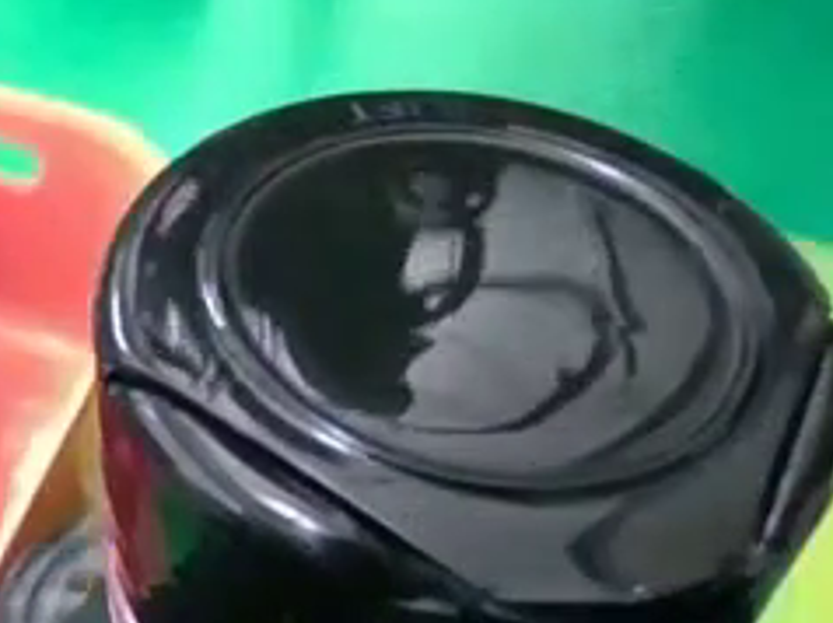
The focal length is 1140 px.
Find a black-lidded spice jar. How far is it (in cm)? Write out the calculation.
Location: (477, 369)
Endpoints: (110, 576), (785, 566)
Apparent size = sqrt((785 - 110)**2 + (576 - 566)**2) = 675 px
Real size ~ 3.9 cm
Depth = focal length * real size / apparent size = 1140 * 3.9 / 675 = 6.6 cm
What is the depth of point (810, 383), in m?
0.066
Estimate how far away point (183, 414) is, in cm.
6.1
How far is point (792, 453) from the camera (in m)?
0.063
